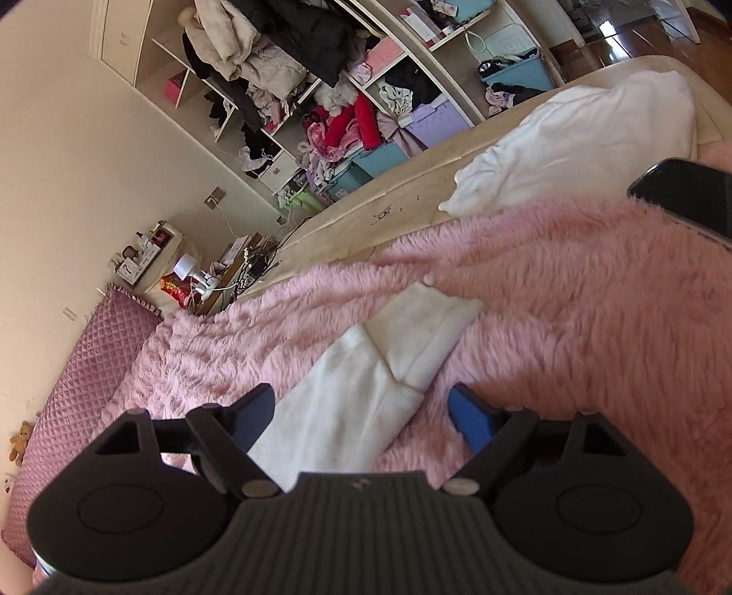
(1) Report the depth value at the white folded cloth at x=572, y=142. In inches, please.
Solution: 10.7 in
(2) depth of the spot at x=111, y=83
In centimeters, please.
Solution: 174.6 cm
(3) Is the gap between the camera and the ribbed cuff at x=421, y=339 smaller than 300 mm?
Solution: yes
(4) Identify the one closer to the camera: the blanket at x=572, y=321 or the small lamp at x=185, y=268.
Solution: the blanket
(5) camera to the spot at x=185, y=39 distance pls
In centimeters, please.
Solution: 148.8 cm
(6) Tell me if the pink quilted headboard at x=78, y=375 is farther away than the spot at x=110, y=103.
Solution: no
